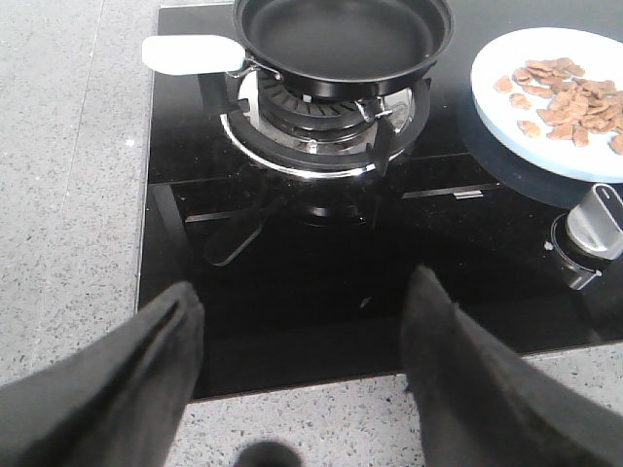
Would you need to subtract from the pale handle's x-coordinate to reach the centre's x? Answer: No.
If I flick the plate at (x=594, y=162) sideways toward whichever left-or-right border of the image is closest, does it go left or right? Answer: Right.
